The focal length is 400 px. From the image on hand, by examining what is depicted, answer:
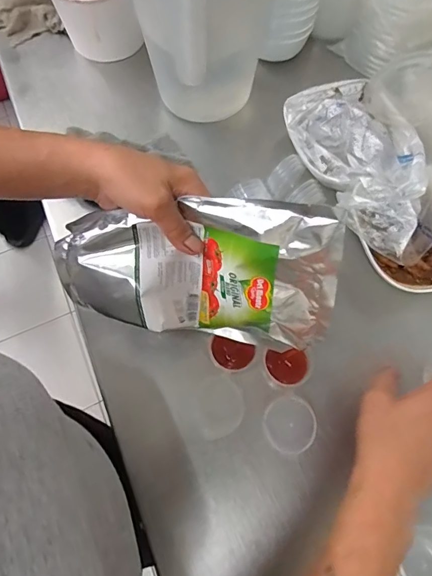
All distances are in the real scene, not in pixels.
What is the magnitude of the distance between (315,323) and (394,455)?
0.110 meters

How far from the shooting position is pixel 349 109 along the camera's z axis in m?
0.445

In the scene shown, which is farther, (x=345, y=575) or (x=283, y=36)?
(x=283, y=36)

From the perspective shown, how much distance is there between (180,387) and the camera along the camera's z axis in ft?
1.458

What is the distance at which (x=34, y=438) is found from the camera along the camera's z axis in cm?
23.2

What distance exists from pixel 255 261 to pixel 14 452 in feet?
0.653

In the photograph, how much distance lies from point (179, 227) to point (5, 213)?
42.62 inches

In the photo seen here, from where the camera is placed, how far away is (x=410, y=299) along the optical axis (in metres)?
0.491

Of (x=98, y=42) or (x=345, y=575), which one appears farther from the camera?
(x=98, y=42)

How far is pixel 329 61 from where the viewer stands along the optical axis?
610 mm

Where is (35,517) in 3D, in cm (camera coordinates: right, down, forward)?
(-8.7, 10.9, 21.2)

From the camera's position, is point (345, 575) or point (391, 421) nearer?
point (345, 575)

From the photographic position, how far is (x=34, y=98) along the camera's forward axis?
0.564 meters

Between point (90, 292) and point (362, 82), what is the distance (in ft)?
1.407

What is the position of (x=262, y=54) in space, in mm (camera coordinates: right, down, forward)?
(68, -337, 543)

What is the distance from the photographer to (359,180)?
459 mm

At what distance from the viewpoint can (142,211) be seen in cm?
31.2

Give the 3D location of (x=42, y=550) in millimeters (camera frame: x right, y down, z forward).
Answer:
(-81, 122, 208)

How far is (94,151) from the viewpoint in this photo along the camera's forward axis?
310 mm

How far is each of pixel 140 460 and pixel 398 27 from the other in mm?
638

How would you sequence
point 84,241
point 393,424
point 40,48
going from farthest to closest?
point 40,48 → point 84,241 → point 393,424

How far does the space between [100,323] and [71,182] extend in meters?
0.173

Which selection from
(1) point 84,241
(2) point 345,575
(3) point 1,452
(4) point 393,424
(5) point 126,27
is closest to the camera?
(3) point 1,452
